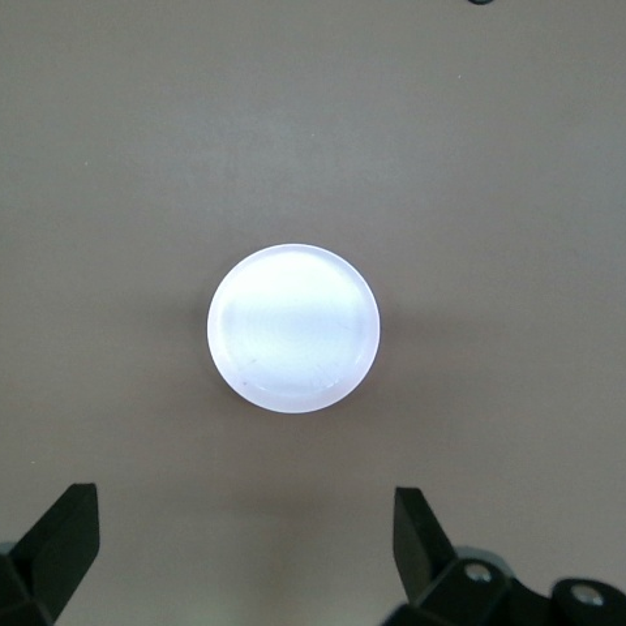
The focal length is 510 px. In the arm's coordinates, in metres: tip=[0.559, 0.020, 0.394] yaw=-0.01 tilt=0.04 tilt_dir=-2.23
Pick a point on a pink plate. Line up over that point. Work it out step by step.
Pink plate: at (291, 329)
Spot straight below the gripper: (277, 317)
Gap right in the picture ≈ 0.015 m
Gap up in the picture ≈ -0.013 m
Picture right, in the arm's axes = (cos(yaw), sin(yaw)) = (cos(-0.01), sin(-0.01)) = (1.000, -0.010)
Picture up, in the arm's axes = (-sin(yaw), cos(yaw)) = (0.010, 1.000)
Move = gap right * picture right + gap up * picture up = 0.015 * (1.000, -0.010) + (-0.013) * (0.010, 1.000) = (0.015, -0.013) m
New position = tip + move = (0.559, 0.020) + (0.015, -0.013) = (0.574, 0.007) m
Distance to move = sqrt(0.015^2 + (-0.013)^2) = 0.01985 m
Lined up before moving (within 0.02 m)? 0.01985 < 0.02, so yes
